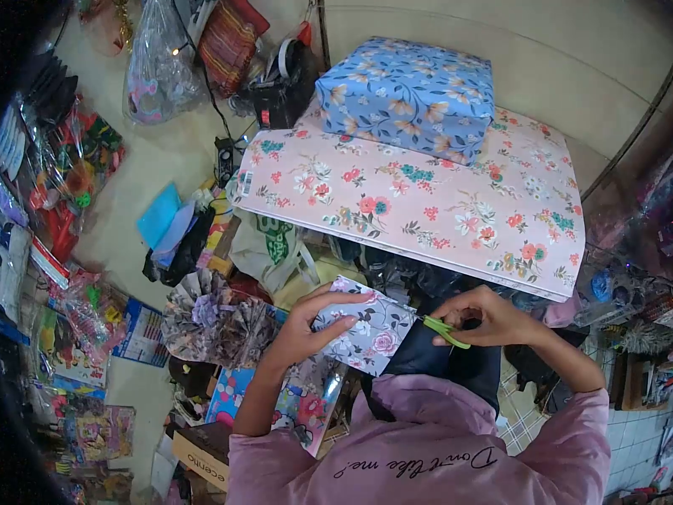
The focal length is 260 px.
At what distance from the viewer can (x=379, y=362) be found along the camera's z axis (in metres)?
0.302

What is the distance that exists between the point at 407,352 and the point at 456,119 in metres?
0.456

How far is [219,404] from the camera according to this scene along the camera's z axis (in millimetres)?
618

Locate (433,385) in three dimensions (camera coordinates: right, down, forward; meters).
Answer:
(0.185, 0.270, 0.443)

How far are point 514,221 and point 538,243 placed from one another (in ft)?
0.145

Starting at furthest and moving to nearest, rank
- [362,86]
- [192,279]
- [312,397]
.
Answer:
[312,397] → [192,279] → [362,86]

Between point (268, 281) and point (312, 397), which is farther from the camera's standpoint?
point (268, 281)

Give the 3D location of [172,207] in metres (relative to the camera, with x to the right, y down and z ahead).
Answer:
(-0.628, -0.165, 0.826)

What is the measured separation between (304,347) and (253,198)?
0.700ft

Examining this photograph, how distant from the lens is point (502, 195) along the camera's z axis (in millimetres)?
264

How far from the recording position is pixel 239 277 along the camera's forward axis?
0.920 metres

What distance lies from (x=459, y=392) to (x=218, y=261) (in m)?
0.761

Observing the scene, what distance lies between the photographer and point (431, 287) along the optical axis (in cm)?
56.9

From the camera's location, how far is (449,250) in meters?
0.282

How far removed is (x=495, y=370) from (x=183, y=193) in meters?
1.182

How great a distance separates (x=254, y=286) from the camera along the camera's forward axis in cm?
93.8

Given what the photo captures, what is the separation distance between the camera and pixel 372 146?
12.55 inches

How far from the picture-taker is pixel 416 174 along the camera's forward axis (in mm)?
290

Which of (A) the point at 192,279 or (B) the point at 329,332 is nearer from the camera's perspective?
(B) the point at 329,332

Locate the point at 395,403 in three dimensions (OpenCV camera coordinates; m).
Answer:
(0.099, 0.277, 0.406)

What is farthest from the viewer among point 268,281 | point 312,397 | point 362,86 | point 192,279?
point 268,281

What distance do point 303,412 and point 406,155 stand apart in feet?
2.123

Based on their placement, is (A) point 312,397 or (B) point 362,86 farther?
(A) point 312,397
